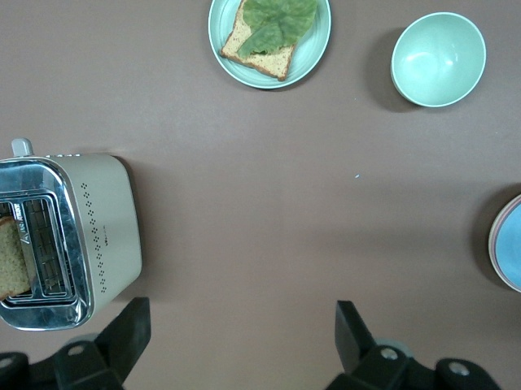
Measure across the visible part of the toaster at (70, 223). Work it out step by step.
Real size ≈ 25.7 cm
Endpoints: (70, 154), (70, 327)
Apparent size = 327 - 154 = 173 px
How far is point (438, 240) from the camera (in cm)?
55.9
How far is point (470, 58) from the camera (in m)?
0.486
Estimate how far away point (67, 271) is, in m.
0.442
